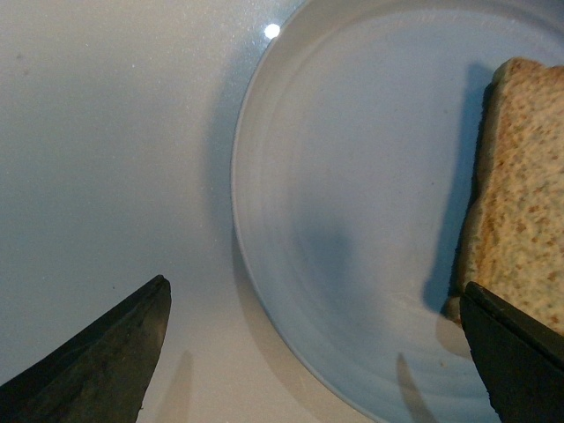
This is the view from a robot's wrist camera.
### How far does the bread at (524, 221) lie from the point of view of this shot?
~5.1 in.

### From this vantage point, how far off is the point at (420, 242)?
~5.8 in.

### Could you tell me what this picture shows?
A close-up view of a pale round plate on a light surface with a brown, toasted-looking slice on it, and two dark gripper fingers reaching in from the bottom.

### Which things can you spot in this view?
A plate, a piece of toasted-looking bread, a light tabletop and two dark gripper fingertips.

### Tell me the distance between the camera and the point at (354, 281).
~5.7 in.

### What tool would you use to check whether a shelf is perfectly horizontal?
A spirit level

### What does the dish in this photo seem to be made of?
Smooth plastic, by the look of it

